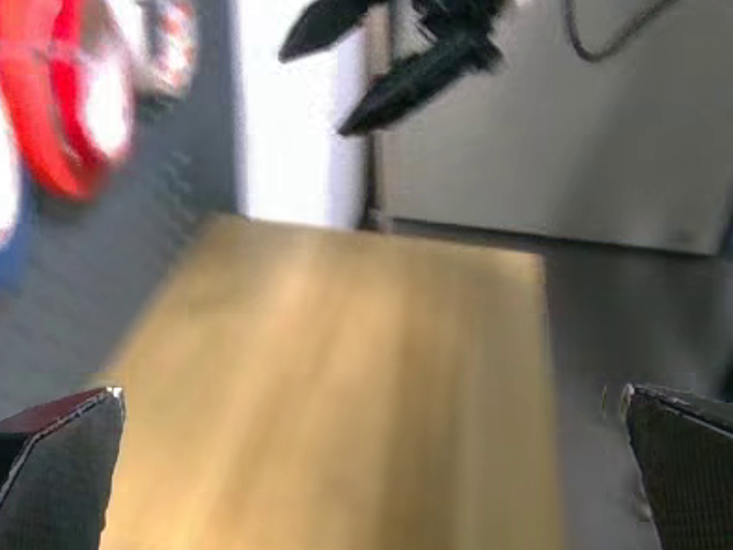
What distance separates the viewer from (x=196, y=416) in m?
0.432

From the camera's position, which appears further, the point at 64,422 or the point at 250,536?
the point at 250,536

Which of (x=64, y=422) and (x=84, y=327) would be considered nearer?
(x=64, y=422)

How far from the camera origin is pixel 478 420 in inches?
17.87

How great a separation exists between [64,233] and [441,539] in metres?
0.259

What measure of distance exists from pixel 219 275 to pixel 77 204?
0.177 m

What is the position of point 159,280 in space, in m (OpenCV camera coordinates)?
(-0.153, 0.005, 0.537)

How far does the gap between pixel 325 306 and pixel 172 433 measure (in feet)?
0.553

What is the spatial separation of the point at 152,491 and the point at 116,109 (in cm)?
20.2

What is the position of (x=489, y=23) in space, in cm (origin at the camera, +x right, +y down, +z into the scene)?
(6.4, -13.2, 40.7)

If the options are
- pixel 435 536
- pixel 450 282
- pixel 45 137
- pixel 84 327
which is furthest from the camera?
pixel 450 282

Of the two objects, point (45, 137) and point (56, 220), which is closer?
point (45, 137)

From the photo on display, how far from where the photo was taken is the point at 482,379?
489mm

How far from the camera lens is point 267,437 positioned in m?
0.423

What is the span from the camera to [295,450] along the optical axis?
0.416 meters

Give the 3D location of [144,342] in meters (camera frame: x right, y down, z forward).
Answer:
(-0.151, 0.046, 0.489)

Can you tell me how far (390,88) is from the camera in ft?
1.289

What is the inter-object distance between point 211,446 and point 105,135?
0.180m

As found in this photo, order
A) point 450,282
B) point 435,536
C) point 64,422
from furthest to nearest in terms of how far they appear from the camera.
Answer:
point 450,282, point 435,536, point 64,422

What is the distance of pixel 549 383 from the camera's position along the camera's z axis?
19.44 inches

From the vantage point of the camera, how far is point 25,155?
0.324 meters

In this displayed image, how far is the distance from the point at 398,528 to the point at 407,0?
0.291m

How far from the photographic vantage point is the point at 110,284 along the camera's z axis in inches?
18.09
